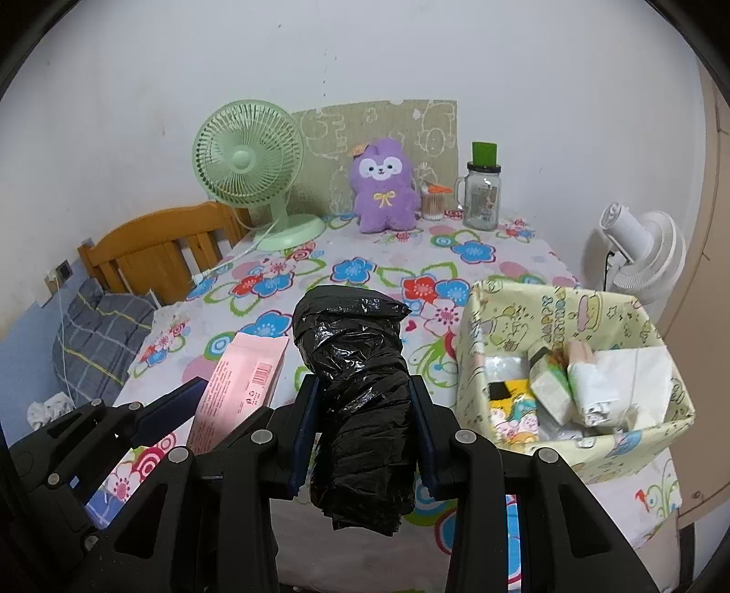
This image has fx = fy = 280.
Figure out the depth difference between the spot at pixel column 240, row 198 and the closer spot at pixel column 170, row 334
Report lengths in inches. 3.4 inches
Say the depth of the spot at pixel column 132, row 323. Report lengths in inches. 28.6 inches
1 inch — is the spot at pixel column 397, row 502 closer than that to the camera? No
